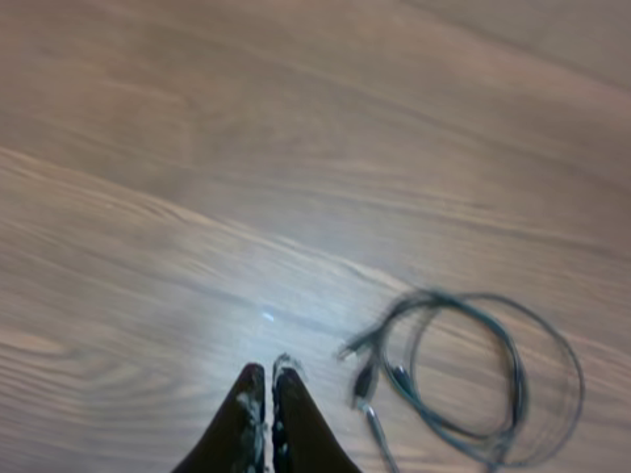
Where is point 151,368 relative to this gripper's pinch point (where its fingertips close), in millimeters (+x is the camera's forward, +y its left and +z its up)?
(286, 141, -88)

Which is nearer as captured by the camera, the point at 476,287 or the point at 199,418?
the point at 199,418

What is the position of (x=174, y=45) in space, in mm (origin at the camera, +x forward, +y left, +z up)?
(482, 165, 223)

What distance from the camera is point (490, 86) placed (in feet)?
1.915

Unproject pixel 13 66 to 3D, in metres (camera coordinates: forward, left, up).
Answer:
(0.426, 0.324, 0.183)

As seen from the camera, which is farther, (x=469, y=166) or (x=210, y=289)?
(x=469, y=166)

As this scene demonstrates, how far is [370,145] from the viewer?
1.673 feet

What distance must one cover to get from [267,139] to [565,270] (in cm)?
38.1

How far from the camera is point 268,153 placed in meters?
0.473

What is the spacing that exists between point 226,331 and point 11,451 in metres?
0.206

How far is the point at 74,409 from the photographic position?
0.355 metres

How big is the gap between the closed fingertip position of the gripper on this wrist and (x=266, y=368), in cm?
32.9

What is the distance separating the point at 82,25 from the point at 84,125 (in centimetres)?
12.9

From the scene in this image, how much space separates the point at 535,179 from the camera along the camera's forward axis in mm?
557

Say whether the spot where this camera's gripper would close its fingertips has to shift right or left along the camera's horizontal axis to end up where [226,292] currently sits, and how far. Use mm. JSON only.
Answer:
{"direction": "left", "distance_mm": 79}

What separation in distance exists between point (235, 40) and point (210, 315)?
329mm

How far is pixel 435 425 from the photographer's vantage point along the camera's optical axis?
435 millimetres

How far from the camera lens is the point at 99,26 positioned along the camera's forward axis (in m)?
0.464

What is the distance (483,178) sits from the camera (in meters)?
0.537

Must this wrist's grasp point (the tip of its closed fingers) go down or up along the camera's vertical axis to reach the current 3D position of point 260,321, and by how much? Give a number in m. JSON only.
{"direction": "down", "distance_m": 0.050}

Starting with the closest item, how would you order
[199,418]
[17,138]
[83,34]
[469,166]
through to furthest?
[199,418] → [17,138] → [83,34] → [469,166]

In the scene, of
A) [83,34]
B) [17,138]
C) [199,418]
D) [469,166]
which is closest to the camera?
[199,418]

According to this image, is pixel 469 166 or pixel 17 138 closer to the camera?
pixel 17 138

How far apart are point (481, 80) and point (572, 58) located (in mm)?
146

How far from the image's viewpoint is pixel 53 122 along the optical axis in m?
0.420

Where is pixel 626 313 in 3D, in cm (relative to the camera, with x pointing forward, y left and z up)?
(53.2, -36.2, -9.0)

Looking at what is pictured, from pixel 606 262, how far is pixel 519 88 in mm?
247
